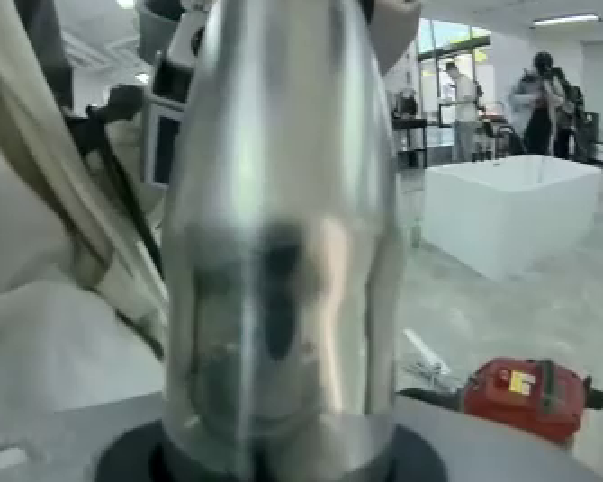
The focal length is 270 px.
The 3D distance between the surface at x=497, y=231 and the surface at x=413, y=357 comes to 0.91 m.
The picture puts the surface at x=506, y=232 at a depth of 1.39 m.
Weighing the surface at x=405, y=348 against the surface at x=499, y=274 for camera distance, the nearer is the surface at x=405, y=348.
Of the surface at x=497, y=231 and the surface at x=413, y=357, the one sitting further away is the surface at x=497, y=231.
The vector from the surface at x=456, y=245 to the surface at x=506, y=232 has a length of 0.40 m.
